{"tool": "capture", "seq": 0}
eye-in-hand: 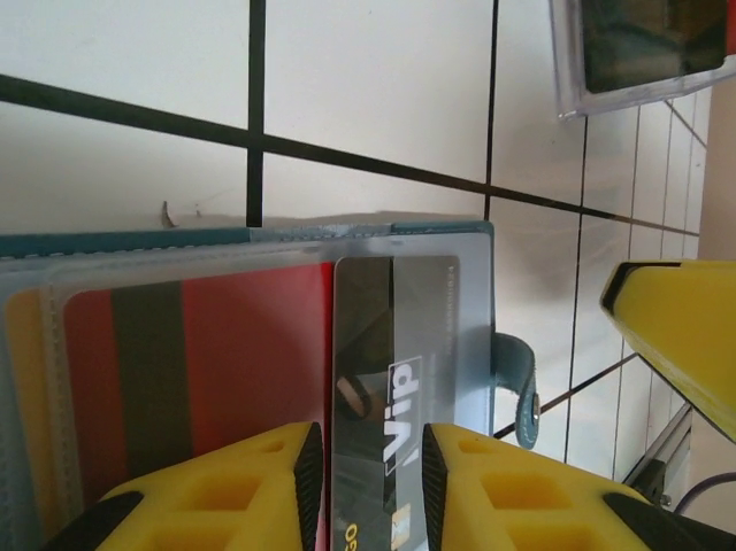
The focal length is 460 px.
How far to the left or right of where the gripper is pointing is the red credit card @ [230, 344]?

3 centimetres left

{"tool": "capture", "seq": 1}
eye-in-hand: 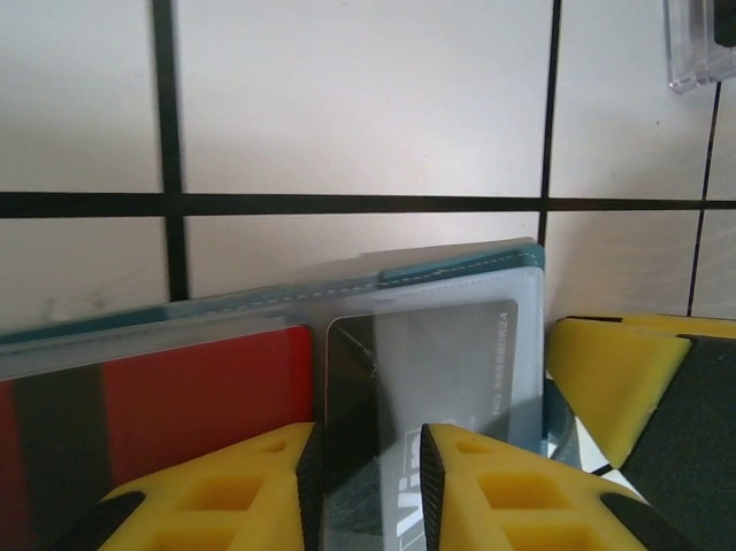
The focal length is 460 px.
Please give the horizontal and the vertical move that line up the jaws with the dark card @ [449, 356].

2 centimetres right / 1 centimetre up

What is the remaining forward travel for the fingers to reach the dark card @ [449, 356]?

2 centimetres

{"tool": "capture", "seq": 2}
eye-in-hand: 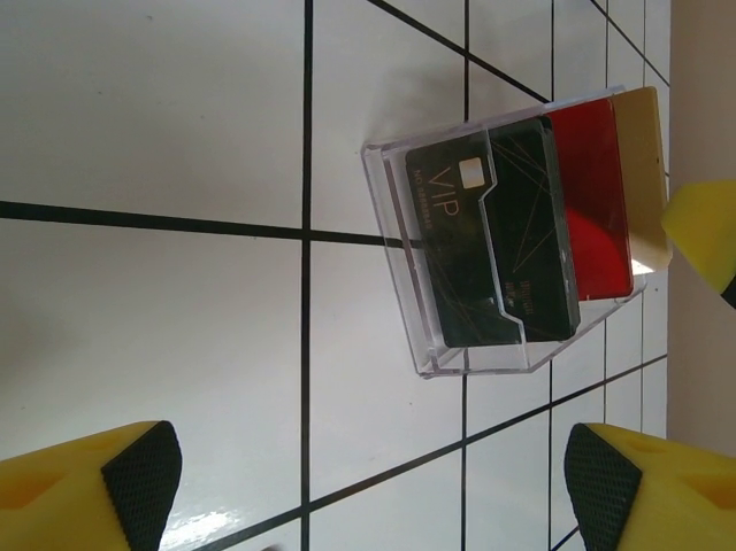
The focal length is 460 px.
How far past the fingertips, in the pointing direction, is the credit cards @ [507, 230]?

10 centimetres

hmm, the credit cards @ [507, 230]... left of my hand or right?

right

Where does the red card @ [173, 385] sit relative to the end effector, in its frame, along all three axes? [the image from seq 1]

3 centimetres left / 2 centimetres up / 1 centimetre back

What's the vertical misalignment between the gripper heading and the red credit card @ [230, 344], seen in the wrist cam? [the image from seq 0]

2 centimetres up

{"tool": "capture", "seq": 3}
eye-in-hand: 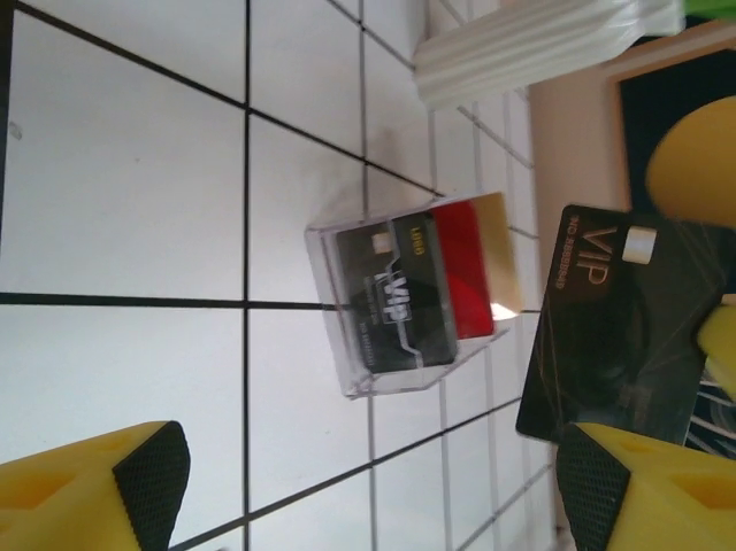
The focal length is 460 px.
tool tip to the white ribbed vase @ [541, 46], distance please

32 centimetres

